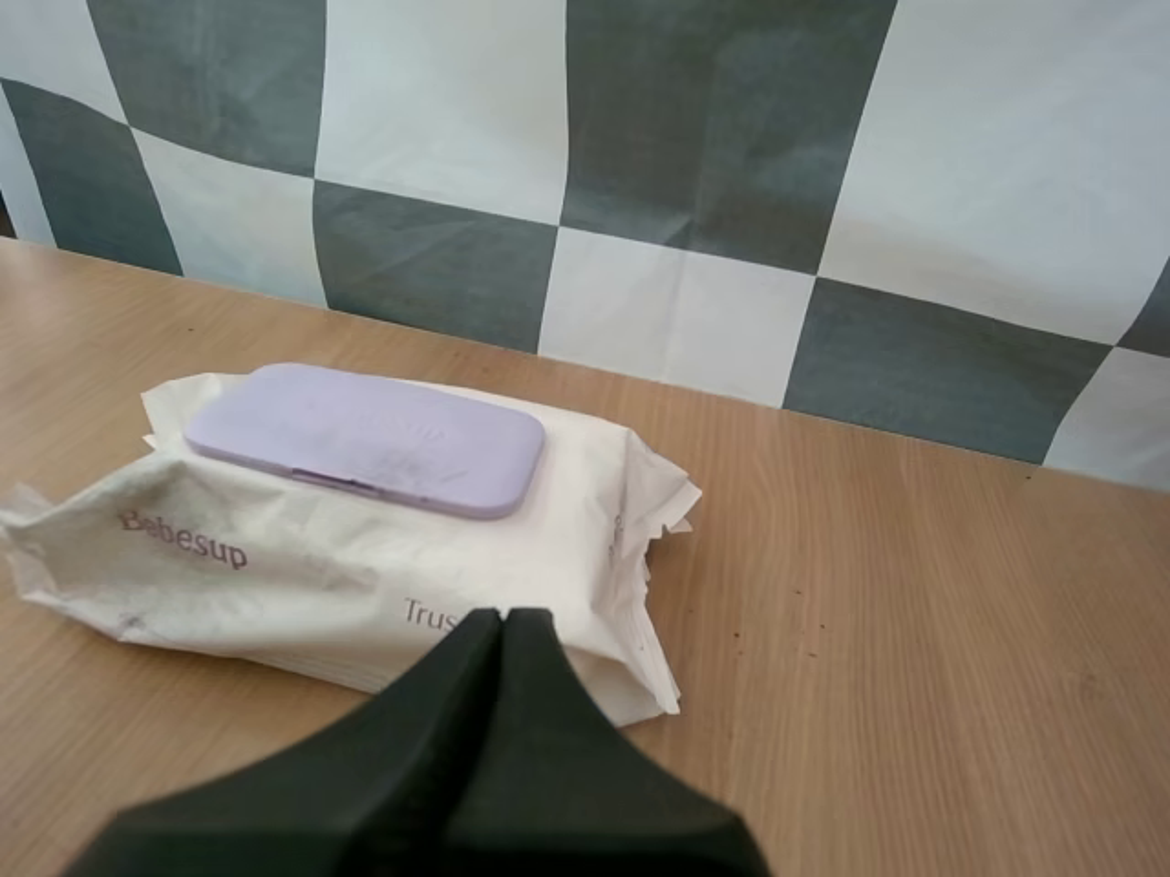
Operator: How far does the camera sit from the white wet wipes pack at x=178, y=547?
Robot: 228 mm
